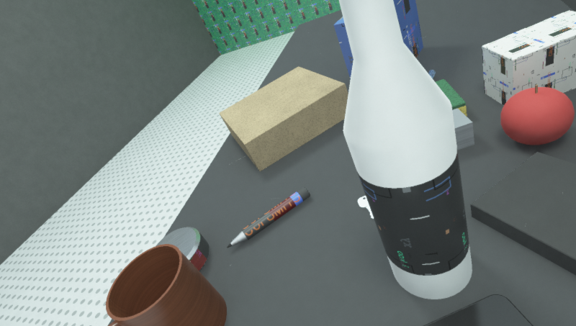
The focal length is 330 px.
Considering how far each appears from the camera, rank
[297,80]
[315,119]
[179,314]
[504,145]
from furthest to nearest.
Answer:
1. [297,80]
2. [315,119]
3. [504,145]
4. [179,314]

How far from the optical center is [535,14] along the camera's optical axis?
66.0cm

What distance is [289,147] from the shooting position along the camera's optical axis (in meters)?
0.61

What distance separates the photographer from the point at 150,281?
39.6 cm

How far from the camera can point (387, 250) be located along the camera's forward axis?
12.32 inches

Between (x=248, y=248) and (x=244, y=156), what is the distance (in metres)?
0.25

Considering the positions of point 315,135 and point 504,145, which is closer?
point 504,145

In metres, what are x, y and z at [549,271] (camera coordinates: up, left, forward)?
(-0.097, -0.233, 0.297)

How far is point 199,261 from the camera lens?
0.46 metres

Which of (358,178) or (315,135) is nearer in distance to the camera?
(358,178)

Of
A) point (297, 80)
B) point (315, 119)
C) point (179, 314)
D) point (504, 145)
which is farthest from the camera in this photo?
point (297, 80)

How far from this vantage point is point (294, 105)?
613mm

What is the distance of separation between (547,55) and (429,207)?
33.9cm

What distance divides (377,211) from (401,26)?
1.643 feet

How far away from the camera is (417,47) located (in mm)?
715

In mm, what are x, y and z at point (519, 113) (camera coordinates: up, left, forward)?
(58, -268, 387)

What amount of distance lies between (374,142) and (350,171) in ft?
0.95

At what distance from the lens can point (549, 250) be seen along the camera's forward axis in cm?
29.7

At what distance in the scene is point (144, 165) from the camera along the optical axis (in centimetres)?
249.0

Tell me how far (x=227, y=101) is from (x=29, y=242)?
69.84 inches

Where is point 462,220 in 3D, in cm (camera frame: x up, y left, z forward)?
(-4.7, -14.3, 27.2)

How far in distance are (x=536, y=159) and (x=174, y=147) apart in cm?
245.1

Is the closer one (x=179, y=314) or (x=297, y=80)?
(x=179, y=314)
